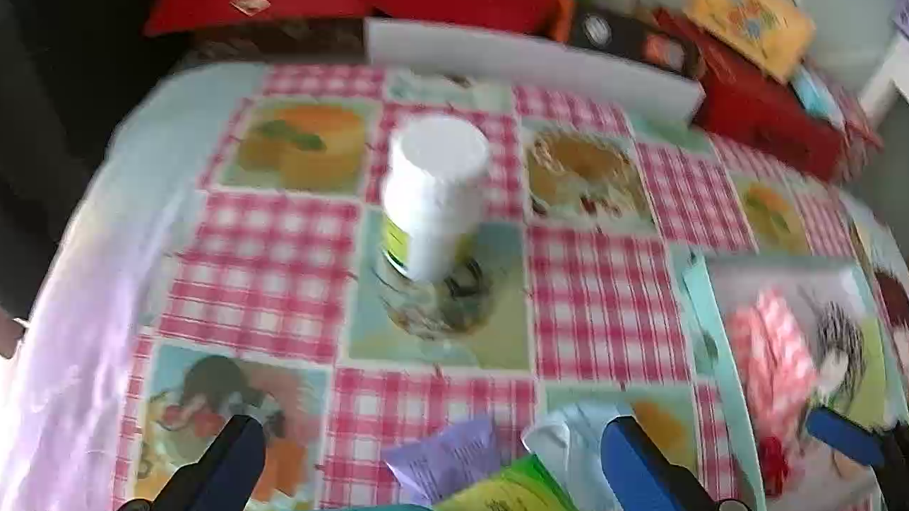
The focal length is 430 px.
Quick check: is the white bottle narrow enough for fingers that open to 20 mm?
no
Is the white bottle down or up from the purple packet as it appears in the image?
up
